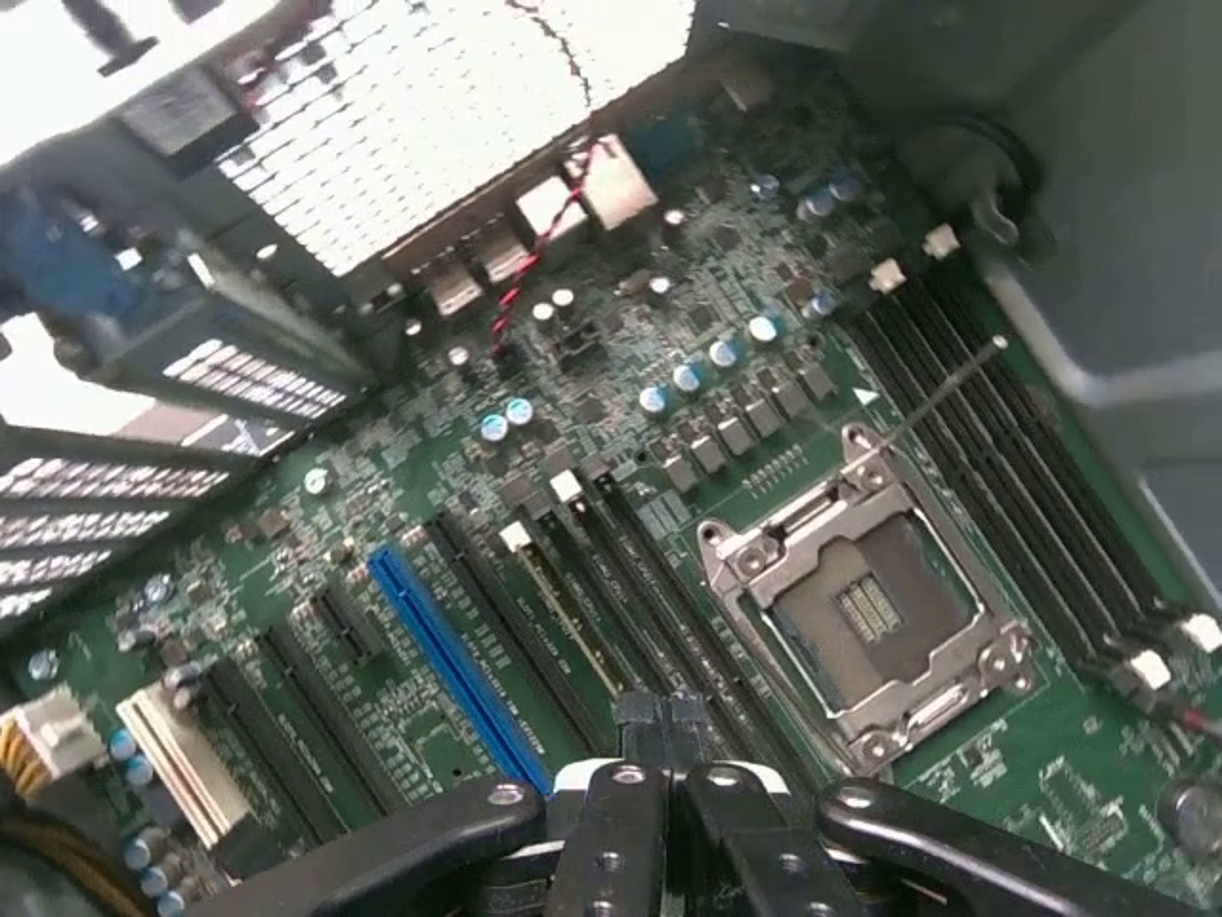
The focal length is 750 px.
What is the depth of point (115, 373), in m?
0.132
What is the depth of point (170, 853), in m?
0.227
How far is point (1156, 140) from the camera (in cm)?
17.0
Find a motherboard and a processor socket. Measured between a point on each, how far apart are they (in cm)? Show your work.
Motherboard: pixel (701, 491), depth ≈ 23.7 cm
Processor socket: pixel (875, 600), depth ≈ 23.7 cm
Difference in the image plane ≈ 6.5 cm
Depth difference = 23.7 − 23.7 = 0.0 cm
Distance = √(difference in the image plane² + depth difference²) = √(6.5² + 0.0²) = 6.5 cm
